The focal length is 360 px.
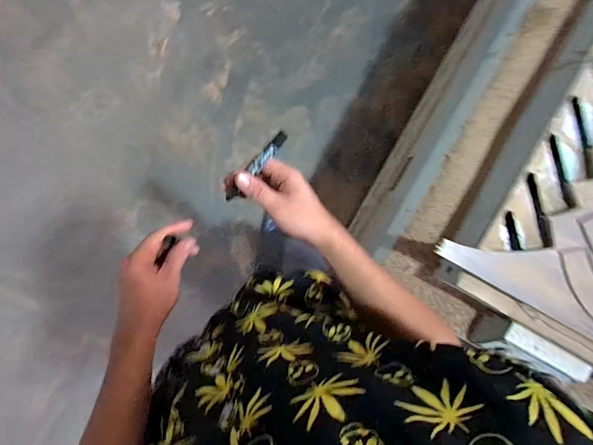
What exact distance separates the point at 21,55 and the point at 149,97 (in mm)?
559

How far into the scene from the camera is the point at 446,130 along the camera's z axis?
824 mm

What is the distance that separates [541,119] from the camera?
2.192ft

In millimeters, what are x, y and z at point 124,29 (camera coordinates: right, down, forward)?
(-724, -809, 1488)

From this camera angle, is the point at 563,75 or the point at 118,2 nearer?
the point at 563,75

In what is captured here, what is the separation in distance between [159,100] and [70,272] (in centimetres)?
88.0

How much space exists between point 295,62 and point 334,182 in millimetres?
547

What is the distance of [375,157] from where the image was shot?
1.541 meters

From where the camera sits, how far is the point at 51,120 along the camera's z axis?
149.2cm

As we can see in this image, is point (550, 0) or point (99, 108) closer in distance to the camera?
point (550, 0)

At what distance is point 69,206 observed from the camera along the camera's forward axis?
5.112 ft

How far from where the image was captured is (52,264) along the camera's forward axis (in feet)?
5.220

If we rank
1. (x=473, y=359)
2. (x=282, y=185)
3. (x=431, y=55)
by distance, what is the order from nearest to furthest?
(x=473, y=359)
(x=282, y=185)
(x=431, y=55)

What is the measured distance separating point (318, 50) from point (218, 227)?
867 mm

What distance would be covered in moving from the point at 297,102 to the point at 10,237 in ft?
4.615

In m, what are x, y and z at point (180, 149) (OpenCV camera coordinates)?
(-0.492, -0.306, 1.496)

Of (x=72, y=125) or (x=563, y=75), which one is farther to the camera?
(x=72, y=125)

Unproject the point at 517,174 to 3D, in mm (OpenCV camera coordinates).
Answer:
(406, -88, 665)

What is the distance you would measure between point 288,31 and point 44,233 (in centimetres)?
140.2

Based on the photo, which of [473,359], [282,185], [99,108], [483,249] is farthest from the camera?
[99,108]

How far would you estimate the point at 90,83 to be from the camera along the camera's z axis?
149.2 cm

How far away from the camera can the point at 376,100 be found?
150.7 centimetres

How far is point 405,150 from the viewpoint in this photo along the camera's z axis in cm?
111.0
